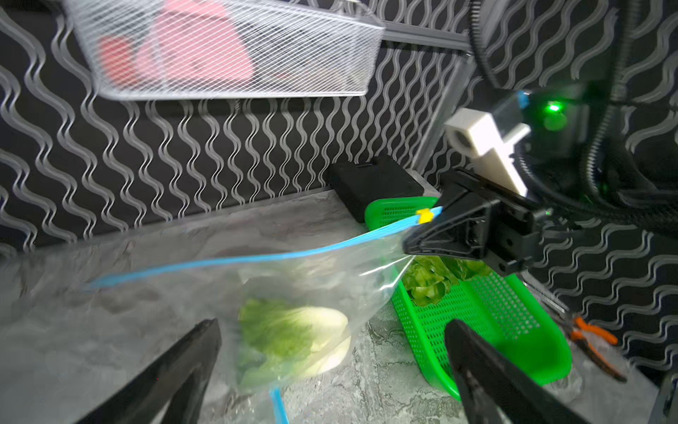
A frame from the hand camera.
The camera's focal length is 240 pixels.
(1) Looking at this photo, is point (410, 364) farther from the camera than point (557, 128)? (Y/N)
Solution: Y
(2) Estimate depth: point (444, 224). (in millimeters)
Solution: 231
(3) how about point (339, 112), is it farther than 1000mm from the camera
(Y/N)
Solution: N
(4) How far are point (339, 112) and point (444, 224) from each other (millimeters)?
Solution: 450
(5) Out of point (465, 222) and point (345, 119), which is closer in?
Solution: point (465, 222)
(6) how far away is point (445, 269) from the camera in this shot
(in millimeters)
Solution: 465
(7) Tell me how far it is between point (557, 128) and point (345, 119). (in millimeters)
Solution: 490
